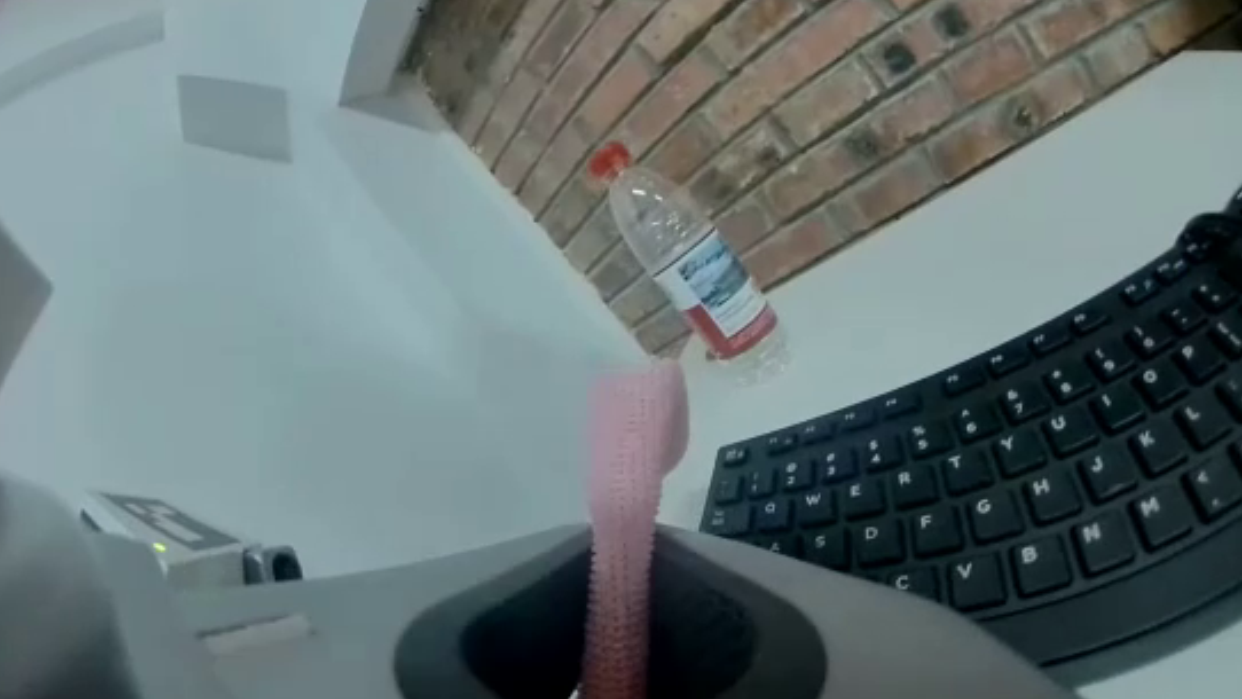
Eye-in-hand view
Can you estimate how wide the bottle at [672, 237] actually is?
I'd estimate 0.059 meters.
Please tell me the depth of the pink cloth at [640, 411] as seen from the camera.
Approximately 0.100 meters.
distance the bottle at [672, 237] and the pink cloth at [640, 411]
I get 0.183 meters.
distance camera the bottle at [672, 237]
Roughly 0.246 meters.
